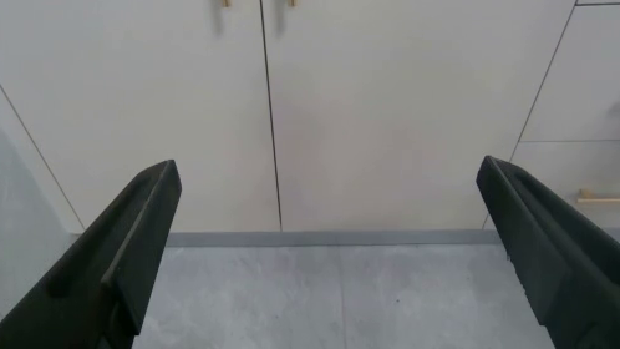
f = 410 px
From the viewpoint of this photo, pixel x=334, y=28 is 55.9 cm away.
From the lens, pixel x=457, y=253 is about 93.7 cm away.
Between pixel x=24, y=71 and pixel x=422, y=165, the lens is nearest to pixel x=24, y=71.
The direct distance between pixel x=603, y=67 and pixel x=24, y=71 works out to 86.0 cm.
The distance from the camera to pixel x=95, y=152 is 68.5 cm.
The range from the camera to pixel x=603, y=67 is 61.7 cm.
The direct distance between pixel x=95, y=152 and pixel x=422, y=165 works out to 57.6 cm.
